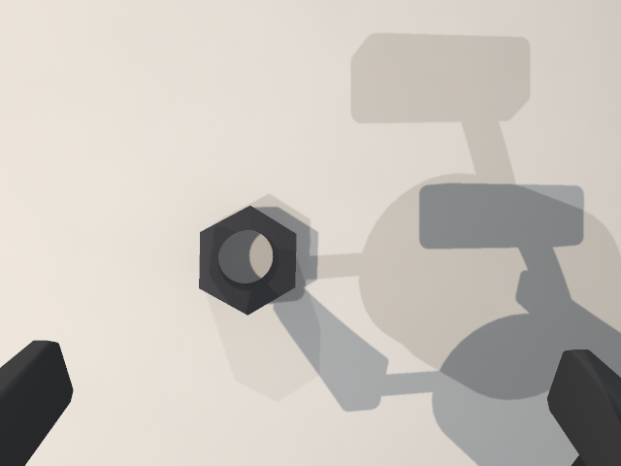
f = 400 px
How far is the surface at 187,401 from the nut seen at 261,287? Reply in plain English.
6.4 centimetres or so.
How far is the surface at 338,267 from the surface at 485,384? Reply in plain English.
10.3 centimetres or so.
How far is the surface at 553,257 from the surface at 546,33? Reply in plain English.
12.0 centimetres or so.
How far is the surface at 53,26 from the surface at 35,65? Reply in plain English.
1.8 centimetres or so.
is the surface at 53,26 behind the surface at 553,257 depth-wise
nope
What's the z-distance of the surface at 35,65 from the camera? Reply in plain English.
16.1 centimetres, roughly.
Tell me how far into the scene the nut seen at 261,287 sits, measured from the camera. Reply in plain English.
I'd estimate 16.2 centimetres.
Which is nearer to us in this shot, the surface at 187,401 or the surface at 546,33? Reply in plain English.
It's the surface at 187,401.
